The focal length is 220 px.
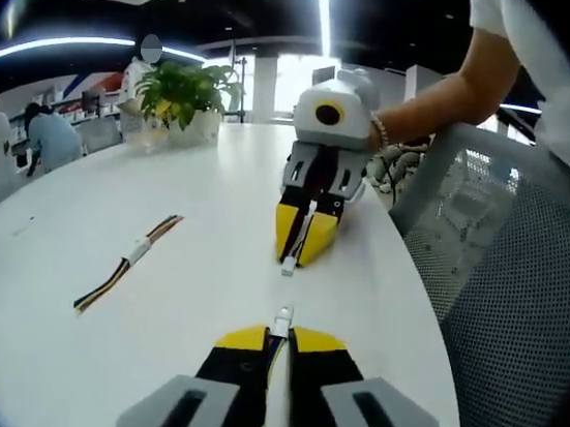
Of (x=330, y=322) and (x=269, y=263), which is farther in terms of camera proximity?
(x=269, y=263)

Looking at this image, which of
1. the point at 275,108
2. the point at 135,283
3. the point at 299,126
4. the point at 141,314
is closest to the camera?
the point at 141,314

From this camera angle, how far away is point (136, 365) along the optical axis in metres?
0.080

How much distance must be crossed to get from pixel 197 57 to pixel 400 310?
20.574ft

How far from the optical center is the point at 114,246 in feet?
0.566

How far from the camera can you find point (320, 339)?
0.304 ft

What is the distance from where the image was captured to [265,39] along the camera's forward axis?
387.1 cm

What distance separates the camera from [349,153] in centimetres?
21.0

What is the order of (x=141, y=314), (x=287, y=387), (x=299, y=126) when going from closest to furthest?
1. (x=287, y=387)
2. (x=141, y=314)
3. (x=299, y=126)

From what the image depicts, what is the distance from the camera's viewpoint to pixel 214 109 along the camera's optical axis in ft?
2.136

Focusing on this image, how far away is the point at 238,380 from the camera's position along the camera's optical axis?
0.200 ft

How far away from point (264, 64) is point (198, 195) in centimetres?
537.7

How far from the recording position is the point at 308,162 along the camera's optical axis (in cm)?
21.6

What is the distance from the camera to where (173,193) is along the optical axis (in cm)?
29.9

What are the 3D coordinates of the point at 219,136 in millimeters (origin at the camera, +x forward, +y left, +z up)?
(877, 279, 333)

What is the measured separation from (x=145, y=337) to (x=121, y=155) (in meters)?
0.785

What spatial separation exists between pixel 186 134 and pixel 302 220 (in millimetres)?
619

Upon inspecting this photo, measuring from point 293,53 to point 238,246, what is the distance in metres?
5.479

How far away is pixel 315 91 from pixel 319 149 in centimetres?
6.6

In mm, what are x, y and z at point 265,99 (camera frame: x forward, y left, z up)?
(4653, 453, 2687)

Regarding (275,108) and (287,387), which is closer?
(287,387)

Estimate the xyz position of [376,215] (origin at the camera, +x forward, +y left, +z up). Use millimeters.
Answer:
(286, -126, -2)

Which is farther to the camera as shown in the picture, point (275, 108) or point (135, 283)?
point (275, 108)
